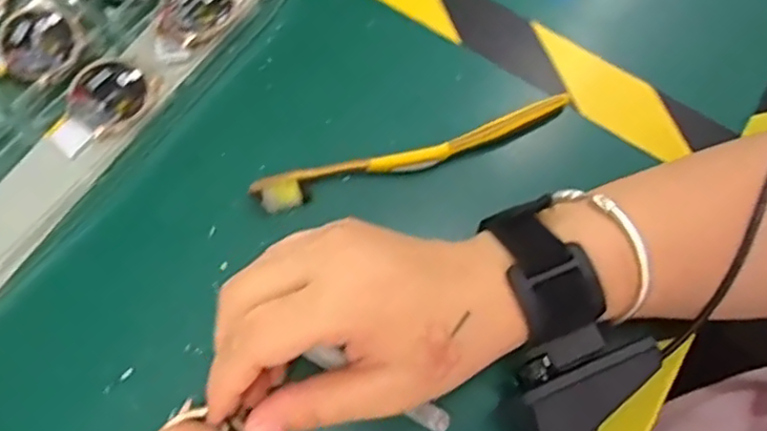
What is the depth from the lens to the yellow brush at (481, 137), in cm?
35.4
